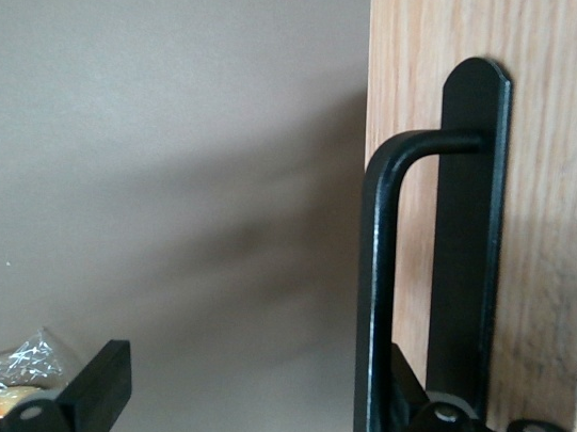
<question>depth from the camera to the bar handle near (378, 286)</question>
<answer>Seen from the camera, the bar handle near (378, 286) lies at a depth of 11.9 centimetres.</answer>
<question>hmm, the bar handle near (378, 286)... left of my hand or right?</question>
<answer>To line up with the bar handle near (378, 286), the gripper must shift right.</answer>
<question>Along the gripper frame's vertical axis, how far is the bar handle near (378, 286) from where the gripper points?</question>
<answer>The up/down offset of the bar handle near (378, 286) from the tool axis, in the gripper's own frame, is 3.3 centimetres up.</answer>
